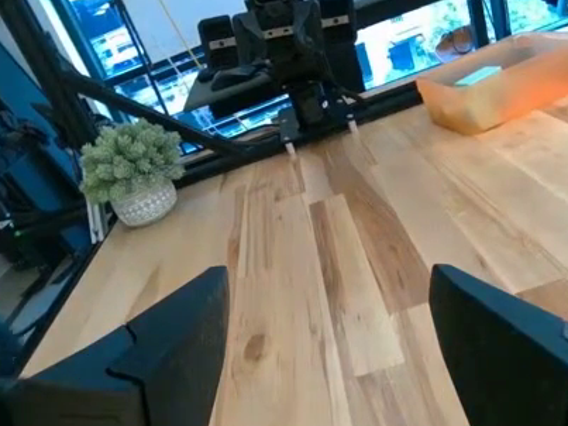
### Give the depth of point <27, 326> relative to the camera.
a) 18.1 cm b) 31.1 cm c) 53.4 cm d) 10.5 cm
c

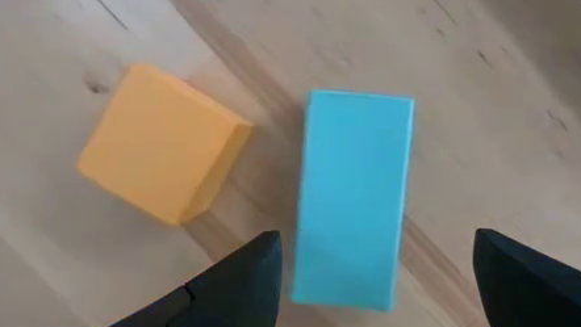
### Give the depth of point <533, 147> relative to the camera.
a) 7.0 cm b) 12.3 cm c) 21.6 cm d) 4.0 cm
b

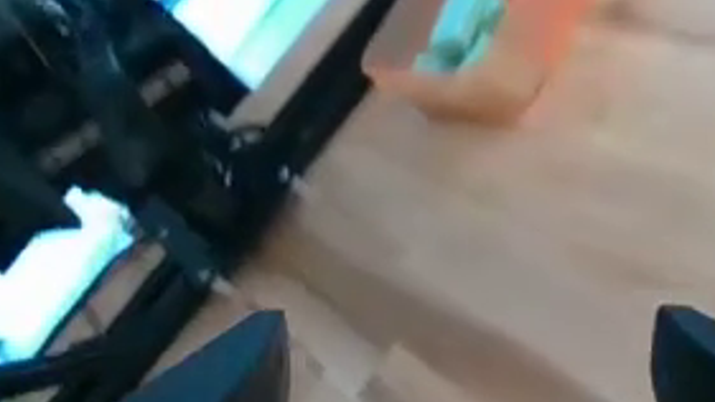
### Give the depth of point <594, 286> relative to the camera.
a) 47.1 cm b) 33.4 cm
a

